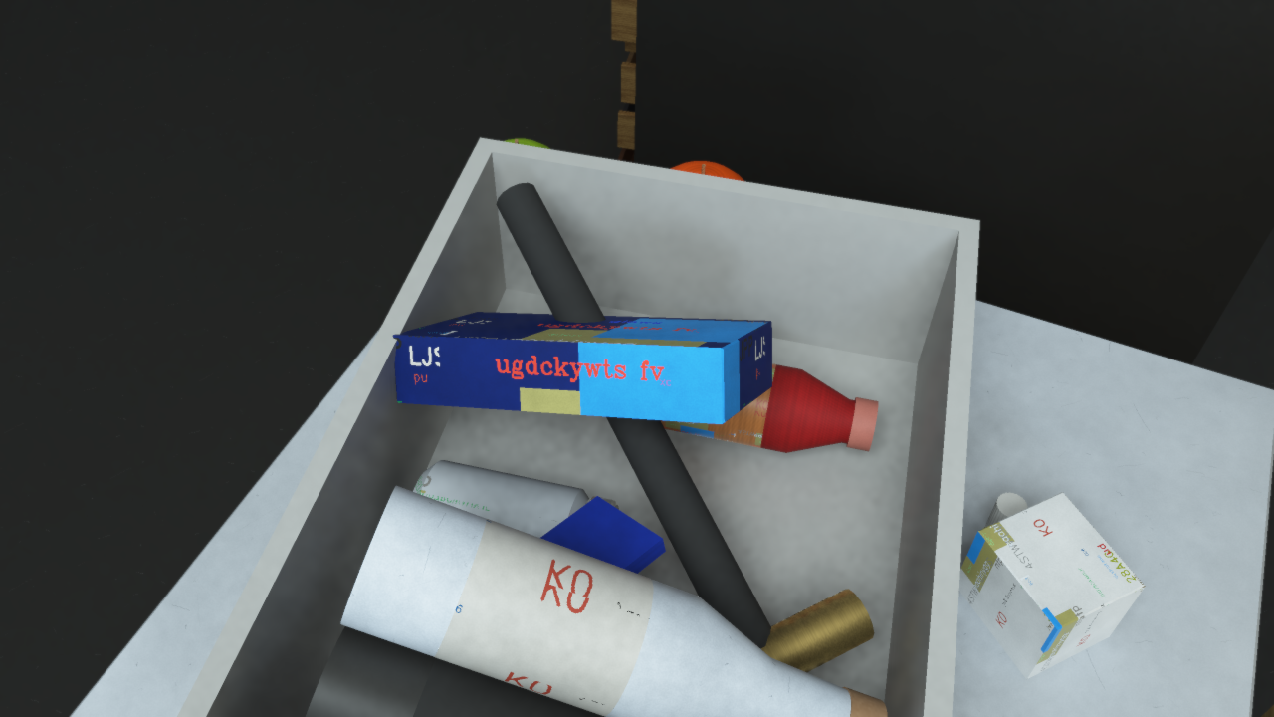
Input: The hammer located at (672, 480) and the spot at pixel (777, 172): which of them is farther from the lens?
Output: The spot at pixel (777, 172).
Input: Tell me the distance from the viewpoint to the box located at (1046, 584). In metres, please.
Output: 0.566m.
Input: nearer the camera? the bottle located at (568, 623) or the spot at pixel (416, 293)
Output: The bottle located at (568, 623).
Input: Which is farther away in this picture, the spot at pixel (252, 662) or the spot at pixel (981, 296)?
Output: The spot at pixel (981, 296).
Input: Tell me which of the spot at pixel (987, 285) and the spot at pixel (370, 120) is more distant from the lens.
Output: The spot at pixel (370, 120).
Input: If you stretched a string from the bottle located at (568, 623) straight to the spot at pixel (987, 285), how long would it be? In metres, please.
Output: 0.762m.
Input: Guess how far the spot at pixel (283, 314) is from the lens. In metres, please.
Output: 2.017m.
